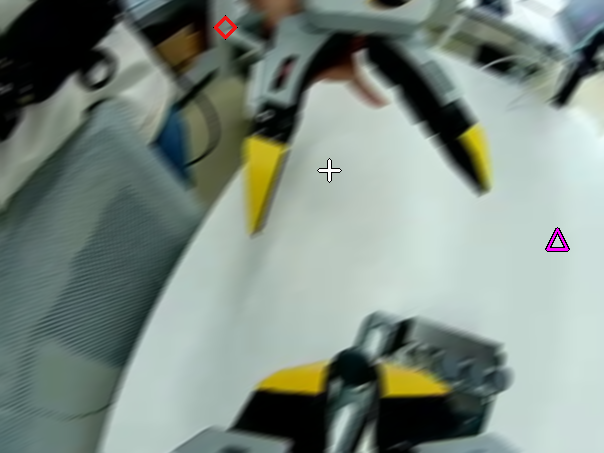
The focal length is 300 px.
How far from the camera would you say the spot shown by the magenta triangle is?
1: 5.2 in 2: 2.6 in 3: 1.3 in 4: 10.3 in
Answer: 4
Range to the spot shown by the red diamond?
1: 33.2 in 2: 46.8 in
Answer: 1
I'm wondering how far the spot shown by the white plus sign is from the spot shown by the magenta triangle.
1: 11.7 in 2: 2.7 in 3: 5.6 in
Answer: 1
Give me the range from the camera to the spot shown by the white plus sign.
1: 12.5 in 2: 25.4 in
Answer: 1
